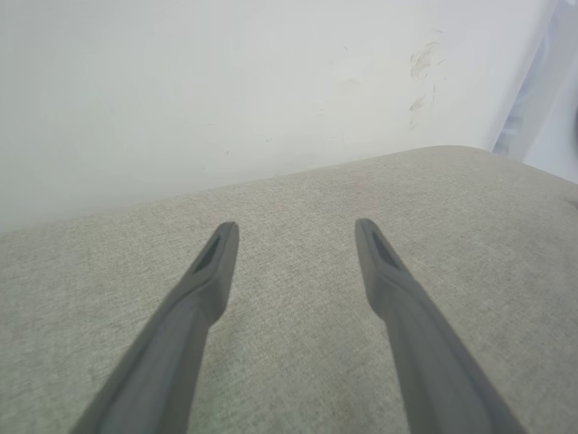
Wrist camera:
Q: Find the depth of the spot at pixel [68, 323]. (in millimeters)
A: 148 millimeters
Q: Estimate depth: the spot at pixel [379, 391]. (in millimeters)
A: 124 millimeters
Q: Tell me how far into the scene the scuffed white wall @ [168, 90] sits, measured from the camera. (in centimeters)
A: 37.4 centimeters
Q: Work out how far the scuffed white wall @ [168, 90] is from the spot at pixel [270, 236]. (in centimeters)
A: 27.2 centimeters
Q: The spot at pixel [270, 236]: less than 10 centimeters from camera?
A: No
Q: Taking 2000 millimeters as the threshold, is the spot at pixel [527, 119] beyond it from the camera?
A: No
